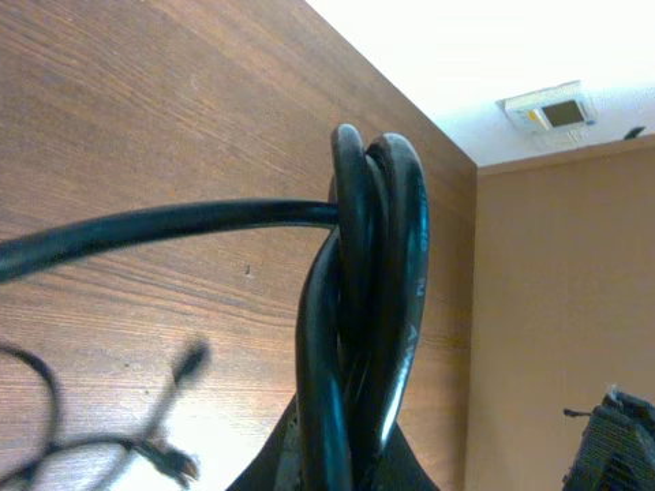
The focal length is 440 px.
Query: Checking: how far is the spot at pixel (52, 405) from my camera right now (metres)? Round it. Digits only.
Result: 0.34
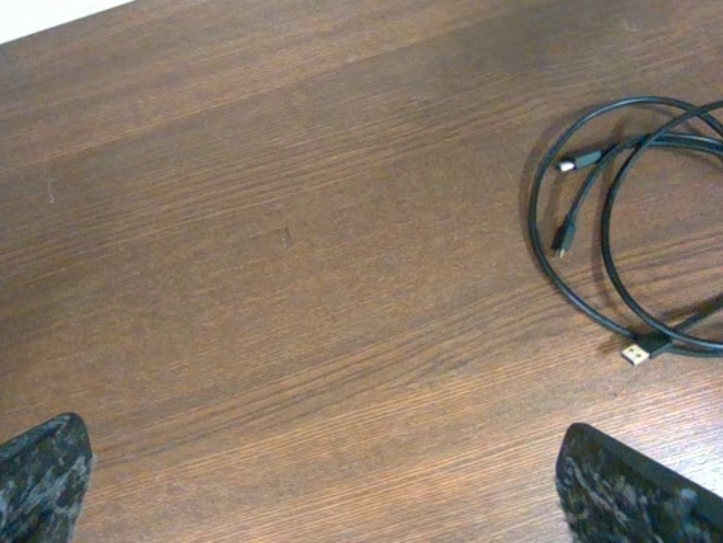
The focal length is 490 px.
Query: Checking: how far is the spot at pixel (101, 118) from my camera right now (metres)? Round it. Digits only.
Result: 0.43
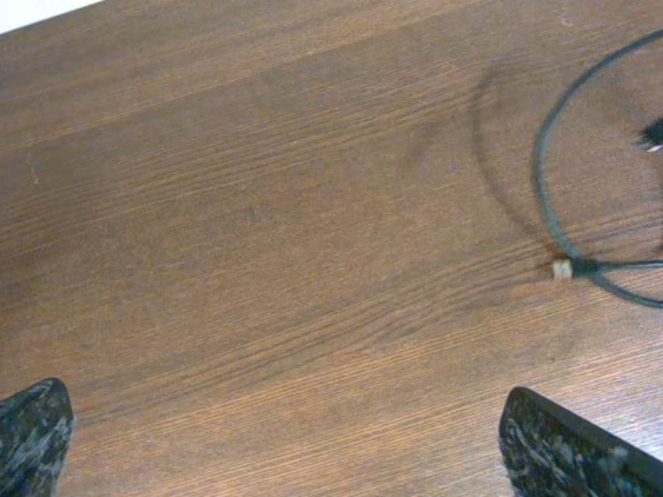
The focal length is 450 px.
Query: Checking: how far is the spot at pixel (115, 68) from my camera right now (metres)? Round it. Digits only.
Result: 0.44
